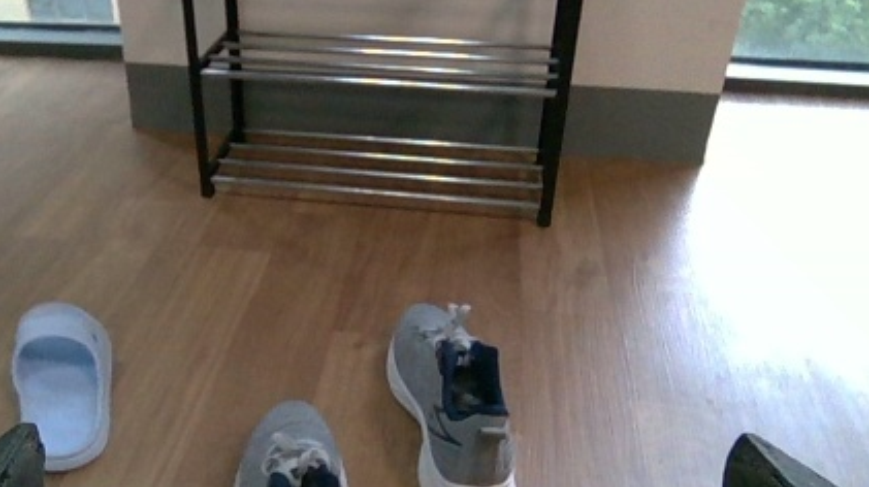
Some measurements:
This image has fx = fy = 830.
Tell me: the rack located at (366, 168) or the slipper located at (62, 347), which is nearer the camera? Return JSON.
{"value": "slipper"}
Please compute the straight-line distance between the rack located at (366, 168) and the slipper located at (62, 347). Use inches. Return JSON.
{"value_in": 24.8}
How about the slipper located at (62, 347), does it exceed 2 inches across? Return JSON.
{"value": true}
